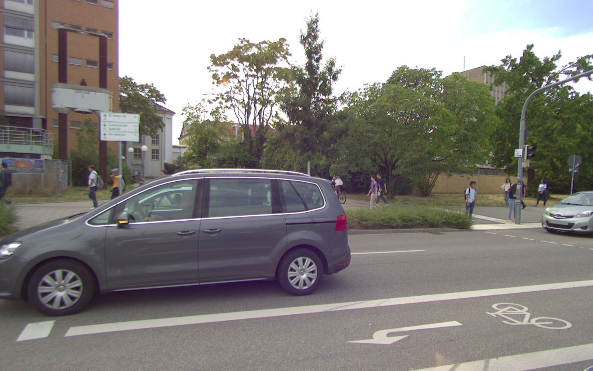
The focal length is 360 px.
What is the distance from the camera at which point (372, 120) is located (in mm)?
21610

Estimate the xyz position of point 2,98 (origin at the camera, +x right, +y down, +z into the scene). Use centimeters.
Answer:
(-3224, -922, 4064)

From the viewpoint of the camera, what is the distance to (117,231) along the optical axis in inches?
171

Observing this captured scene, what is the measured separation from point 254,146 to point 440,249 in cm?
3589

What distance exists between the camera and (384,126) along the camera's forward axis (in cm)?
2160

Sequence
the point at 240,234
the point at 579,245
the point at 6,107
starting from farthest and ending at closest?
the point at 6,107, the point at 579,245, the point at 240,234

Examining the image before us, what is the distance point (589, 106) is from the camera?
990 inches

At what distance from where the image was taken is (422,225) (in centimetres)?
1290

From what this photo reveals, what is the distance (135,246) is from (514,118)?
102 ft

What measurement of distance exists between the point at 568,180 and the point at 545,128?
21345 millimetres

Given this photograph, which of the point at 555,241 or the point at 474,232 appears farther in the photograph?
the point at 474,232

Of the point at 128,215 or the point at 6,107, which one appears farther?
the point at 6,107

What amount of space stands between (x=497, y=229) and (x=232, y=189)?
11.4 metres

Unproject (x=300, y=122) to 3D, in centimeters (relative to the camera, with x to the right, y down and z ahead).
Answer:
(13, -194, 1173)

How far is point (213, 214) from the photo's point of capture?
186 inches

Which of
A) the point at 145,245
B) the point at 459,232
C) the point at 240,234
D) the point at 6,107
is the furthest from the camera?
the point at 6,107

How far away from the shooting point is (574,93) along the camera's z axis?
29.4 m

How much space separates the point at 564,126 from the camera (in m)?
25.9

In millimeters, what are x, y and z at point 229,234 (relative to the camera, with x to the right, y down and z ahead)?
(-869, 614, 4723)

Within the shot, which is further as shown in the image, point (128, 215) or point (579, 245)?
point (579, 245)

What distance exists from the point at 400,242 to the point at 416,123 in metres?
9.93

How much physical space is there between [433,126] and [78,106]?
903 inches

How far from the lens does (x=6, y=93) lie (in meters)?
40.8
